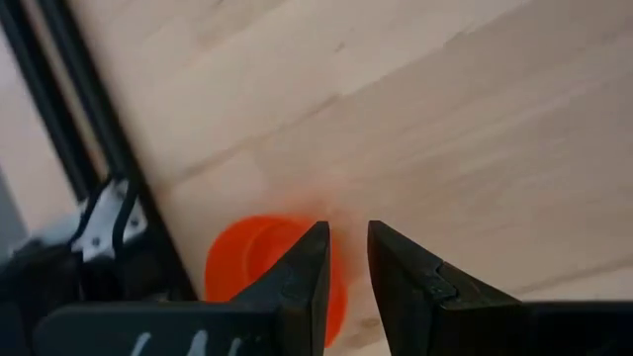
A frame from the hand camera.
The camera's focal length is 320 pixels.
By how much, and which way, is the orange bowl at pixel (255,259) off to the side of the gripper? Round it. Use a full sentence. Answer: The sideways correction needed to align the end effector with the orange bowl at pixel (255,259) is 6 cm to the left.
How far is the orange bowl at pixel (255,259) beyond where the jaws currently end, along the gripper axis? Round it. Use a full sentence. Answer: In the pointing direction, the distance still to close between the jaws and the orange bowl at pixel (255,259) is 14 cm.
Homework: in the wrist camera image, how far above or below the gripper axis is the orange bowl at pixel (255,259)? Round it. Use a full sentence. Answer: The gripper's vertical error to the orange bowl at pixel (255,259), expressed in its own frame, is 10 cm down.
